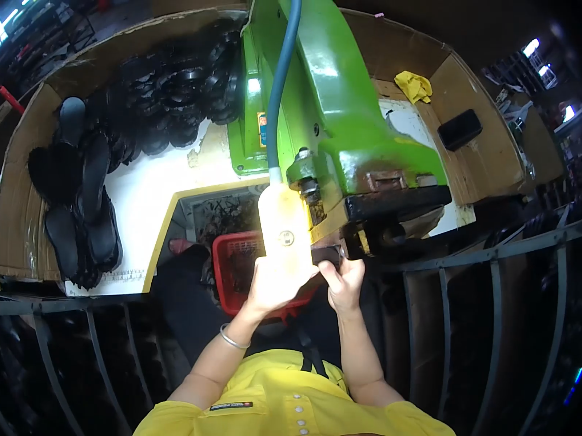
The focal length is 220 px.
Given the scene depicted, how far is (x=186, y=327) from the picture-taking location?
101.1cm

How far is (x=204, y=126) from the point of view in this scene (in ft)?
1.576

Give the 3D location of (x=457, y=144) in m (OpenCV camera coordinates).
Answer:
(0.600, -0.262, 0.601)

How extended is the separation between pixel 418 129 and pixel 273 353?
0.767 m

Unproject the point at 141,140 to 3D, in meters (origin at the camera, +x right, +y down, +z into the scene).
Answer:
(-0.337, -0.181, 0.405)

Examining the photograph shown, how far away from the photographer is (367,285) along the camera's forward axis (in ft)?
4.151

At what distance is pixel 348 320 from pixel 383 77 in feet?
2.527

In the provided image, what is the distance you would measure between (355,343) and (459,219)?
0.498 metres

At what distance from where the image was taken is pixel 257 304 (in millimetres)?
302

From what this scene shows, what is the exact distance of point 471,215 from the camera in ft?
1.853

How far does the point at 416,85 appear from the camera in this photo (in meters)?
0.616

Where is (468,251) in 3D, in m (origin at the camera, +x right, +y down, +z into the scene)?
(0.740, 0.130, 0.697)

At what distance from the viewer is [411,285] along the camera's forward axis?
842mm

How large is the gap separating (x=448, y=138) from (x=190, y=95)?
788 mm

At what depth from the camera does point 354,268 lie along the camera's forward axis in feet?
1.079

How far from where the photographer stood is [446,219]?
53.2cm

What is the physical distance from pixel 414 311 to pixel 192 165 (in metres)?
1.000
